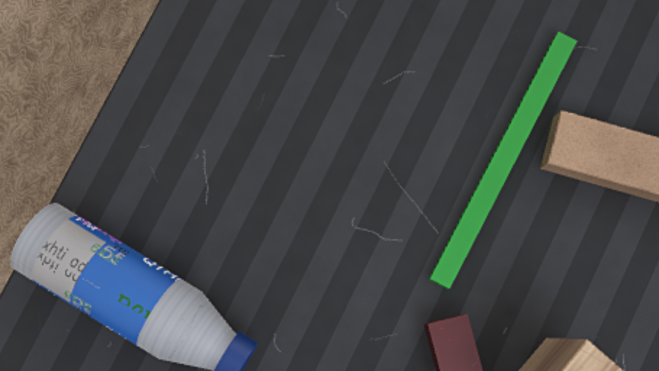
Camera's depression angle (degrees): 79 degrees
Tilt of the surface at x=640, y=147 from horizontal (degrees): 0 degrees
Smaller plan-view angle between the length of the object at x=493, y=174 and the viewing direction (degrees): 24 degrees
